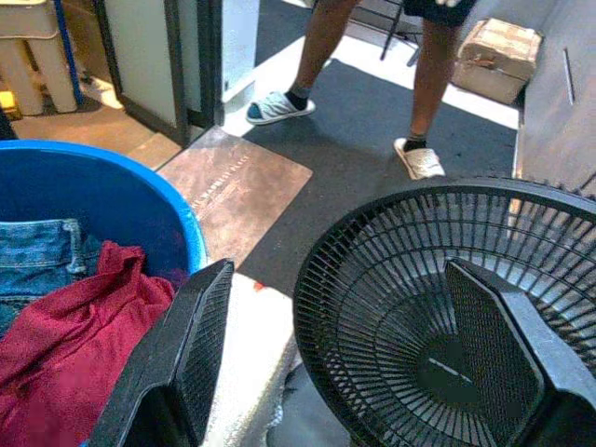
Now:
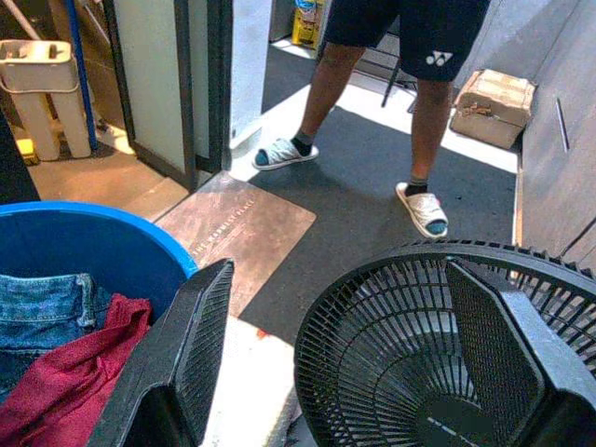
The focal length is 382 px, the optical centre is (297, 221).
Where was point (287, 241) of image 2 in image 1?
[283, 197]
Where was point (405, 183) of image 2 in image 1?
[404, 139]
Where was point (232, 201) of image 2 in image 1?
[226, 157]
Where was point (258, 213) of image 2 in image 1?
[253, 169]
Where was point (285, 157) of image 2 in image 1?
[279, 111]
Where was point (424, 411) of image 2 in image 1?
[425, 352]
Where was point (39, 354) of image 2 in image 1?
[29, 300]
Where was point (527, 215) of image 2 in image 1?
[527, 171]
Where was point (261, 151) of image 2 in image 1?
[254, 104]
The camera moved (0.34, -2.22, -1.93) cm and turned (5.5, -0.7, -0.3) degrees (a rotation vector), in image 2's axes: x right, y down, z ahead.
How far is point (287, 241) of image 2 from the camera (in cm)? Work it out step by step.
Match in image 1: (283, 197)
Lens distortion: small
With the camera's turn undone = (283, 197) rotated by (-5.5, 0.7, 0.3) degrees = (288, 234)
Shift in y = 234 − 241 = -7 px, too small to triangulate
Estimated depth ≈ 112.1 cm
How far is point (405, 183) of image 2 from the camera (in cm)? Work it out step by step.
Match in image 1: (404, 139)
Lens distortion: small
With the camera's turn undone = (404, 139) rotated by (-5.5, 0.7, 0.3) degrees = (408, 177)
Shift in y = 177 − 183 = -6 px, too small to triangulate
Estimated depth ≈ 137.6 cm
